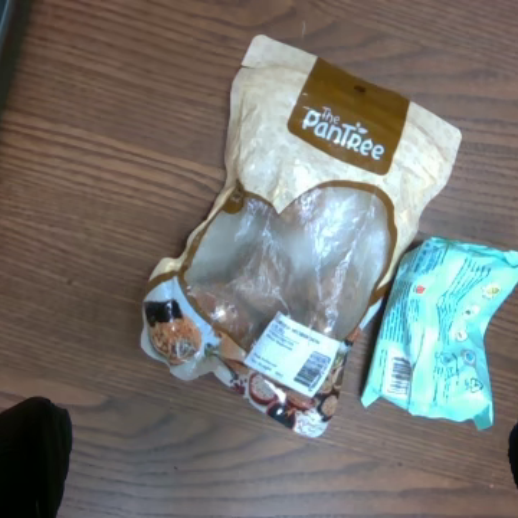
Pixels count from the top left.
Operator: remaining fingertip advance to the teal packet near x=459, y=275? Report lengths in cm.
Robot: 18.2
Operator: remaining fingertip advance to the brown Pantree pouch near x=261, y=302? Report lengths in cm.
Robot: 16.6
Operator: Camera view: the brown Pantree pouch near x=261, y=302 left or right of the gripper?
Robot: left
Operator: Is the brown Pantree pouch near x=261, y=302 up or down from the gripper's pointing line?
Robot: down
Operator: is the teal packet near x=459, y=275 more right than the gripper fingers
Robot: Yes.
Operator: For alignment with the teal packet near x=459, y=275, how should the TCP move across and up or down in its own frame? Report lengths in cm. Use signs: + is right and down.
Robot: 10.6, 6.2
